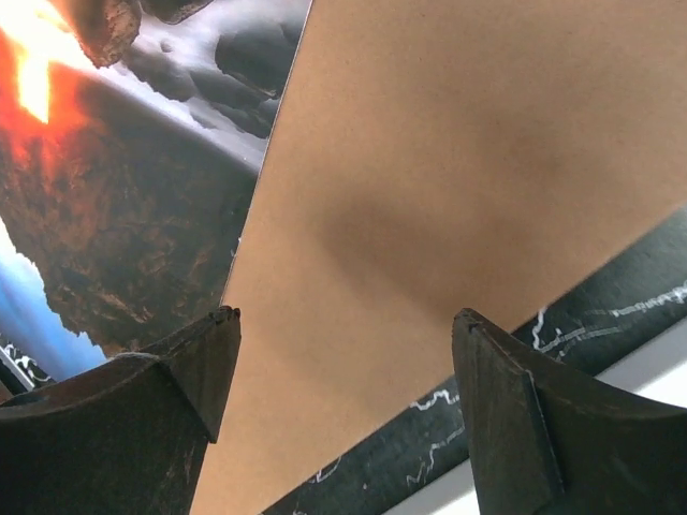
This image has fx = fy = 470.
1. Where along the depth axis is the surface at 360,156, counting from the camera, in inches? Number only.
7.0
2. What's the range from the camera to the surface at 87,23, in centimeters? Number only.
22.5
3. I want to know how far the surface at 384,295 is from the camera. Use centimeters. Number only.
18.7
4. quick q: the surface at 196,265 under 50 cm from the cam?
yes
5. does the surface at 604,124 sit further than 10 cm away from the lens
yes
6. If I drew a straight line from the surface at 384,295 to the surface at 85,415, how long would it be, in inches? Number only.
5.1
